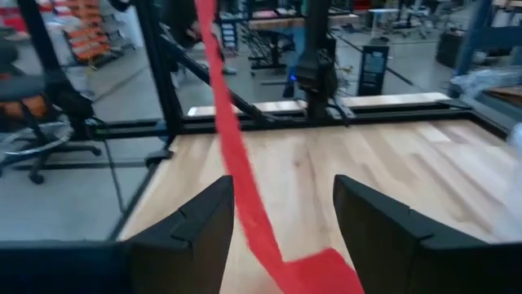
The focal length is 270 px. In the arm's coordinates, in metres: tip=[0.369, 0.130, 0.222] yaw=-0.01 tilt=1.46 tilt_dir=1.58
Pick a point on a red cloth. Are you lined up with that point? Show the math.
Red cloth: pixel (320, 273)
Where the gripper would land if lowered straight down: below the picture
Error right in the picture ≈ 0.042 m
Error up in the picture ≈ 0.126 m
Picture right, in the arm's axes = (cos(yaw), sin(yaw)) = (cos(-0.01), sin(-0.01)) = (1.000, -0.010)
Picture up, in the arm's axes = (-sin(yaw), cos(yaw)) = (0.010, 1.000)
Move = error right · picture right + error up · picture up = 0.042 · (1.000, -0.010) + 0.126 · (0.010, 1.000) = (0.043, 0.126) m
Target = tip + move = (0.369, 0.130) + (0.043, 0.126) = (0.412, 0.256) m
Length of the move = √(0.043² + 0.126²) = 0.133 m
Lined up (within 0.02 m)? 0.133 ≥ 0.02, so no
